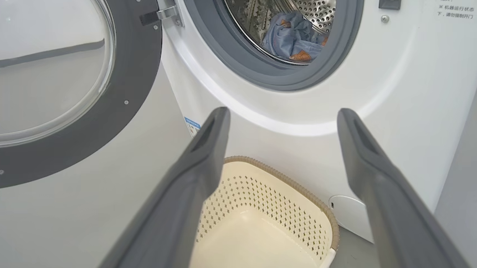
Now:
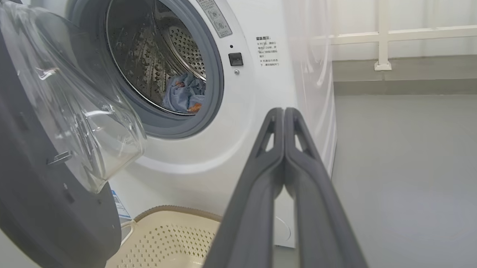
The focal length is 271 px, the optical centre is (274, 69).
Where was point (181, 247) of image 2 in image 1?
[256, 202]
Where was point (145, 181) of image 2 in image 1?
[232, 125]
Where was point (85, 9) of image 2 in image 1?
out of view
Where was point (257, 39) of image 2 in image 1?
out of view
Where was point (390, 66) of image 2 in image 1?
out of view
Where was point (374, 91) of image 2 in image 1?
out of view
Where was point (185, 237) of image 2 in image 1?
[265, 195]
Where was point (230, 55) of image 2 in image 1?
out of view
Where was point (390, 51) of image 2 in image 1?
out of view
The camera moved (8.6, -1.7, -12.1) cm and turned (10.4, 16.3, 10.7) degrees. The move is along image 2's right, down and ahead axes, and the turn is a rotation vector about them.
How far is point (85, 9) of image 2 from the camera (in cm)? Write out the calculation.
In image 1: out of view, so can't triangulate
Depth by eye ~ 46.7 cm
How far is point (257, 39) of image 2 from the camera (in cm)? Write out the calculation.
In image 1: out of view, so can't triangulate
Depth by eye ~ 38.9 cm
